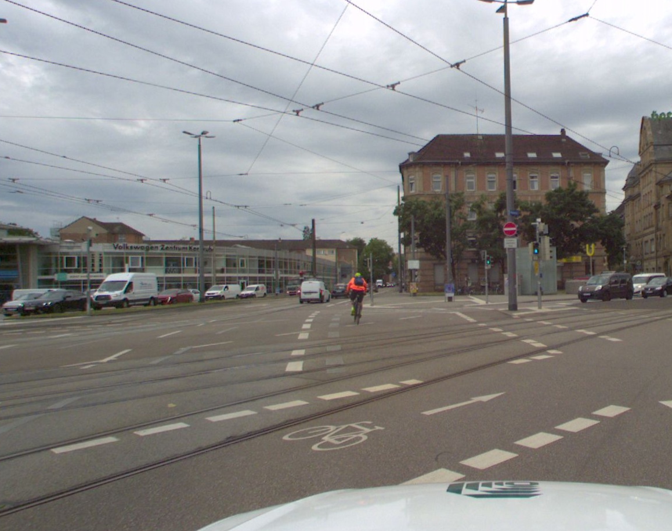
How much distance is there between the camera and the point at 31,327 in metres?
27.2

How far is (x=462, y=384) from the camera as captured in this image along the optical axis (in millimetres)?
7396

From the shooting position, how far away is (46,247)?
253 ft

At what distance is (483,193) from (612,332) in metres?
54.7

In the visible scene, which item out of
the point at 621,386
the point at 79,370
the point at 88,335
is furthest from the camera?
the point at 88,335

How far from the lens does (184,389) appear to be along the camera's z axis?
8576 millimetres

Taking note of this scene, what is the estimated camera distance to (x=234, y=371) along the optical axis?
32.5 ft

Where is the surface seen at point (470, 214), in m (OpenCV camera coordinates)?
(14.20, -5.29, 57.13)

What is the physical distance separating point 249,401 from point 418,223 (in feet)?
173

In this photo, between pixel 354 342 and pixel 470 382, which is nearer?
pixel 470 382

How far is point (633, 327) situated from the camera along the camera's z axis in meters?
14.0

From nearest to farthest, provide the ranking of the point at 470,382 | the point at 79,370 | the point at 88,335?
the point at 470,382, the point at 79,370, the point at 88,335

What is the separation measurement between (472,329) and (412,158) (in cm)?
5450

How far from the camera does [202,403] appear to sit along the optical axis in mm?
7425

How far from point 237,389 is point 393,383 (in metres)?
2.10

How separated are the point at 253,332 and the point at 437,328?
17.7 feet

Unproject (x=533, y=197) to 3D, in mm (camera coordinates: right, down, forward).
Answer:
(23975, -8223, 64590)

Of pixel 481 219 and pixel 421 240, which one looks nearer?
pixel 481 219

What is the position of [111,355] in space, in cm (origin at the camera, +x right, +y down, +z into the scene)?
(-446, 189, 1363)

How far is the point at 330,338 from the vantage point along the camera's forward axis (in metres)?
15.1

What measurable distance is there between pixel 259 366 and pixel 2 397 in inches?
133

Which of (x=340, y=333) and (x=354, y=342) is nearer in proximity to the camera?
(x=354, y=342)

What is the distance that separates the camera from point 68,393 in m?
8.97
